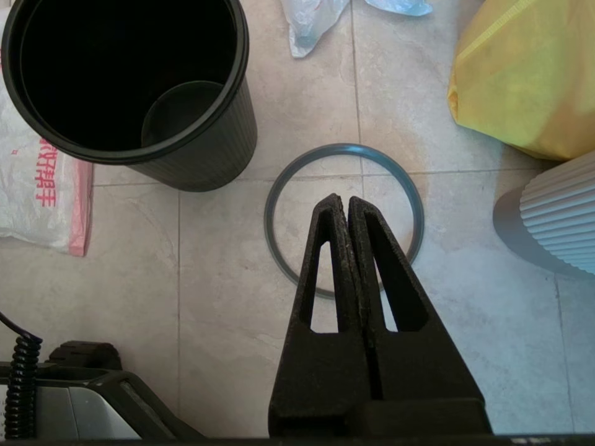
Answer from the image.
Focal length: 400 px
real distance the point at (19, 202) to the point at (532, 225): 0.764 meters.
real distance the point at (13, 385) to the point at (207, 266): 0.318 meters.
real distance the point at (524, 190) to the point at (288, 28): 0.473 meters.
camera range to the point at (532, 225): 0.535 meters.
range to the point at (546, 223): 0.500 meters.
